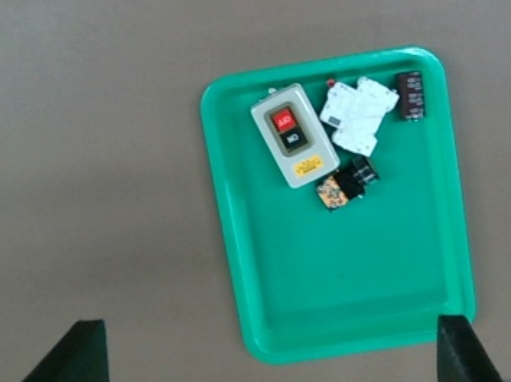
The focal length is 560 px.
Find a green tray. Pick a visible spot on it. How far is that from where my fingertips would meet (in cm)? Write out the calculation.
Where the fingertips would meet: pixel (275, 328), depth ≈ 16.4 cm
Green tray: pixel (355, 277), depth ≈ 64.8 cm
Forward = object depth − fingertip depth = 64.8 − 16.4 = 48.4 cm
Right of the fingertips ≈ 6.3 cm
Down from the fingertips ≈ 12.4 cm
Distance = √(forward² + right² + down²) = √(48.4² + 6.3² + 12.4²) = 50.4 cm
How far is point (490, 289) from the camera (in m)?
0.65
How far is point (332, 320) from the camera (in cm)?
65.2
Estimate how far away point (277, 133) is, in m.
0.57
